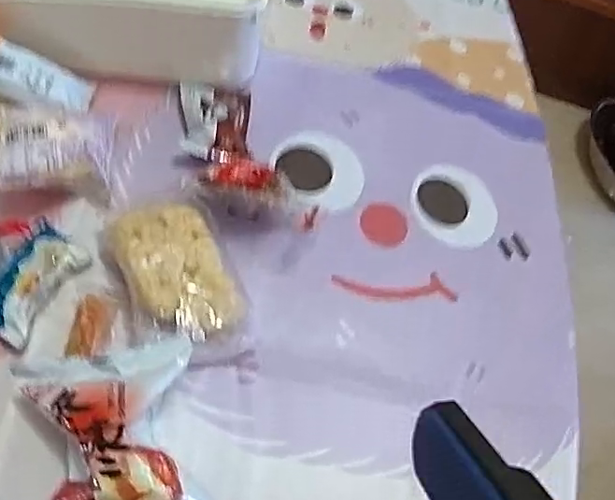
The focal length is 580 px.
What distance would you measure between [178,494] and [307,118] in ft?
0.905

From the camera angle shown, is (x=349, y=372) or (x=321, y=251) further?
(x=321, y=251)

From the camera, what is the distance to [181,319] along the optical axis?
0.963 ft

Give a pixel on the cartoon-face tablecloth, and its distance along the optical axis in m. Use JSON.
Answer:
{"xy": [407, 344], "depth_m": 0.338}

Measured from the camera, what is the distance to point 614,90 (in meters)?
1.366

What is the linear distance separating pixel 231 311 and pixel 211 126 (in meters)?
0.127

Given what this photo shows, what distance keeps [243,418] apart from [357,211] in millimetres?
154

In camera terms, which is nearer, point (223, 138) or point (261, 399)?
point (261, 399)

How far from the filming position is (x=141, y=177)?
365 mm

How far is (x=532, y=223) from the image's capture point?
396 mm

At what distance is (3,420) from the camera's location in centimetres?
27.7

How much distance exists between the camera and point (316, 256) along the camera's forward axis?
35.7 cm

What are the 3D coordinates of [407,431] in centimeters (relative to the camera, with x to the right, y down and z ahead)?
(6.0, 10.2, 31.4)

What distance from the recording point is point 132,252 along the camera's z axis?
1.006 ft

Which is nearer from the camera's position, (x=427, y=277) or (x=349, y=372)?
(x=349, y=372)

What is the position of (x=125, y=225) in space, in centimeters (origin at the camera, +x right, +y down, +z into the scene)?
(-10.3, -1.4, 31.4)

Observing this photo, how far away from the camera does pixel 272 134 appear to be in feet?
1.308

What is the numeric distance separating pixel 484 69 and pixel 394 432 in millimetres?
318
